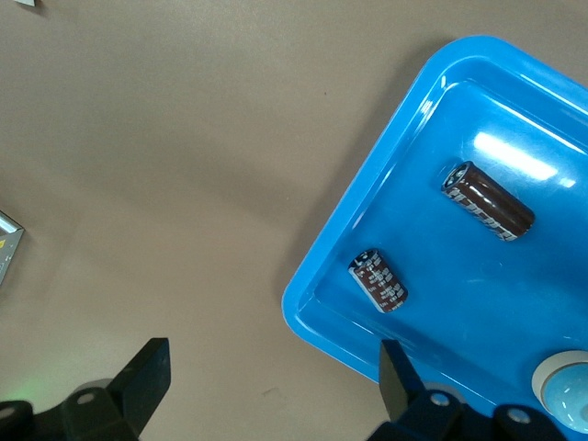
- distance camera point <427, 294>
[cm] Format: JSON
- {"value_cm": 30.9}
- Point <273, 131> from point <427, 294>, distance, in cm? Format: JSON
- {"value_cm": 19.2}
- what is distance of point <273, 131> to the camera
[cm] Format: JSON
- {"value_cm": 29.3}
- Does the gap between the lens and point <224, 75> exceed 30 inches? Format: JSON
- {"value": false}
